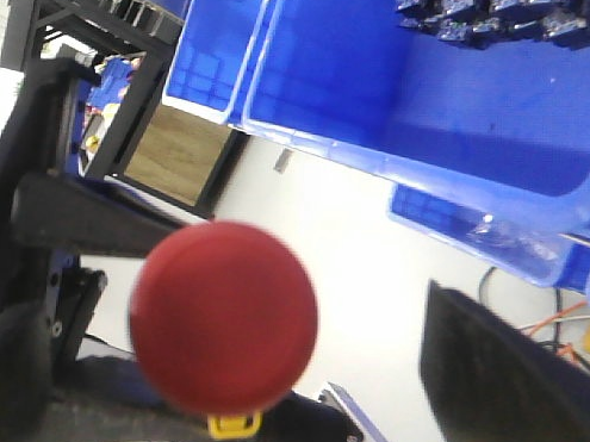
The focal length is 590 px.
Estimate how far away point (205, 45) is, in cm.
105.1
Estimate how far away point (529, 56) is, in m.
0.485
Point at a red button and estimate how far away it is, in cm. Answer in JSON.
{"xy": [223, 310], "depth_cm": 11.0}
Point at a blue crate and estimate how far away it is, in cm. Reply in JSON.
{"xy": [498, 132], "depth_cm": 49.3}
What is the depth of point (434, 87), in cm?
58.8
